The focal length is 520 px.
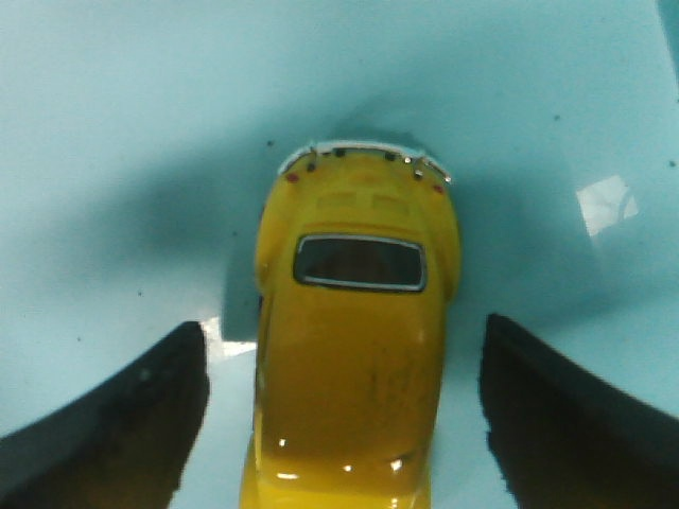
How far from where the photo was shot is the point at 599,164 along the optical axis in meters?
0.128

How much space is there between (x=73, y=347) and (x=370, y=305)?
0.089 metres

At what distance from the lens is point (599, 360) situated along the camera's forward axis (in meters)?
0.137

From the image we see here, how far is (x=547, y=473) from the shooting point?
73 millimetres

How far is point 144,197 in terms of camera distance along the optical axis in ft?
0.440

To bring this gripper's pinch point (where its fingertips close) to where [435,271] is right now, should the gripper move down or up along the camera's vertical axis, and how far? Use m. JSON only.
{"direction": "up", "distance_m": 0.025}

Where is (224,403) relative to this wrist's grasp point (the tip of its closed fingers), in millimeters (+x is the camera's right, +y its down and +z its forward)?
(-31, 13, 27)

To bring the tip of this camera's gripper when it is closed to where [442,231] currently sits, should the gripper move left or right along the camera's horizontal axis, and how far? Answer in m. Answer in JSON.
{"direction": "right", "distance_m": 0.024}

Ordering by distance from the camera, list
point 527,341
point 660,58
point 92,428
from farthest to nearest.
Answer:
point 660,58
point 527,341
point 92,428

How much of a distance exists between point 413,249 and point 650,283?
0.226 ft

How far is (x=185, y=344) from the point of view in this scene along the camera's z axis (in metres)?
0.099

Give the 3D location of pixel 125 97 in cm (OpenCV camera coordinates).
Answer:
(-5.3, -3.4, 12.9)

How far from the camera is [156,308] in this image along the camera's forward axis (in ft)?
0.458

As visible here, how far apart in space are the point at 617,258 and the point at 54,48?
148 millimetres

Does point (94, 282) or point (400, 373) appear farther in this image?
point (94, 282)

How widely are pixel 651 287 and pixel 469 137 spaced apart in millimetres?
60

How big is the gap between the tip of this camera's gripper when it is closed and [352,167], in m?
0.048

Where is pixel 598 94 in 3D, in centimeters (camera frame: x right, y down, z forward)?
(6.1, -3.3, 12.5)

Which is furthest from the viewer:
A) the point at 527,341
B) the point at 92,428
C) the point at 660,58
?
the point at 660,58

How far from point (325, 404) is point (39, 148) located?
3.77 inches

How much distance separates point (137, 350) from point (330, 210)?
0.237 ft

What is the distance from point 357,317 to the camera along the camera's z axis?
0.102m

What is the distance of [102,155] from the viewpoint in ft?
0.434

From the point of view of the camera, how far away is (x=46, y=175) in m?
0.134

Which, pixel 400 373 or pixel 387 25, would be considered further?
pixel 387 25

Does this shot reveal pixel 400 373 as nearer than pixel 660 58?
Yes

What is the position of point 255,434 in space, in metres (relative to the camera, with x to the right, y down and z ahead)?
(-0.018, 0.042, 0.109)
